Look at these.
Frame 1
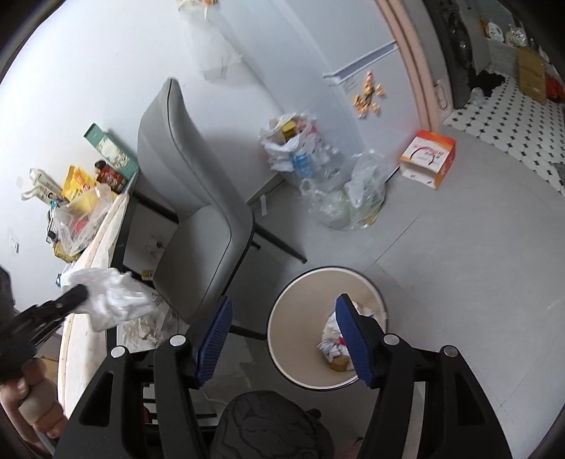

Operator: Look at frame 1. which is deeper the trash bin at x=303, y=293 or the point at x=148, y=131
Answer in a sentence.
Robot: Of the pair the trash bin at x=303, y=293 and the point at x=148, y=131, the one farther out is the point at x=148, y=131.
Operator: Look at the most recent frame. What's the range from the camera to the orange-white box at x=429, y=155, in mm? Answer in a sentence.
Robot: The orange-white box at x=429, y=155 appears at a camera distance of 730 millimeters.
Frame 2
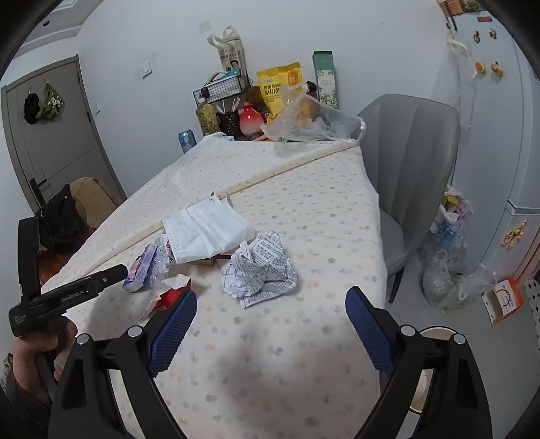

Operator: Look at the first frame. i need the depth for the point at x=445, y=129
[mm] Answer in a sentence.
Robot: The z-distance from the camera to the point at x=445, y=129 is 851 millimeters.
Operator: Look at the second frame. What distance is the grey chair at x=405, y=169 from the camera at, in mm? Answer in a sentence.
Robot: From the lens, the grey chair at x=405, y=169 is about 586 millimeters away.
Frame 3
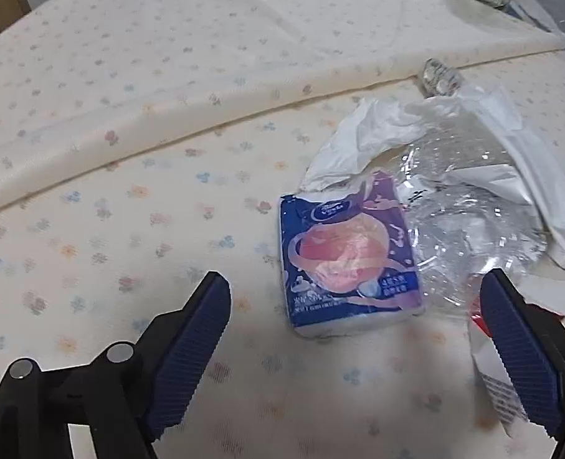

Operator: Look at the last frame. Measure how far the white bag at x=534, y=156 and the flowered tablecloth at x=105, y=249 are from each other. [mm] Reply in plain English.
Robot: Straight-line distance, the white bag at x=534, y=156 to the flowered tablecloth at x=105, y=249: 221 millimeters.
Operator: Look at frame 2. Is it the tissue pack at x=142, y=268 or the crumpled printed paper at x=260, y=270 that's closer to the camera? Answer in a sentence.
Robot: In the comparison between the tissue pack at x=142, y=268 and the crumpled printed paper at x=260, y=270, the closer to the camera is the crumpled printed paper.
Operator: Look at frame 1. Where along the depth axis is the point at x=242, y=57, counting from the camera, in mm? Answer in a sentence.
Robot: The camera is separated from the point at x=242, y=57 by 647 millimeters.
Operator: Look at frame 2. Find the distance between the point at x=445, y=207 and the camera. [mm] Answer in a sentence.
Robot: The point at x=445, y=207 sits 815 millimeters from the camera.
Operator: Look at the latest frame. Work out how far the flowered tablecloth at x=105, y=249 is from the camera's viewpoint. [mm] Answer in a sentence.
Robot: The range from the camera to the flowered tablecloth at x=105, y=249 is 169 millimeters.
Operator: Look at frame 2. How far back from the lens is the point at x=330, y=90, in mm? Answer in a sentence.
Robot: The depth of the point at x=330, y=90 is 748 millimeters.
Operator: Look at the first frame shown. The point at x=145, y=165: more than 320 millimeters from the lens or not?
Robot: Yes
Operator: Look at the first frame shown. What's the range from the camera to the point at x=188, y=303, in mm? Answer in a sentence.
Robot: From the lens, the point at x=188, y=303 is about 579 millimeters away.
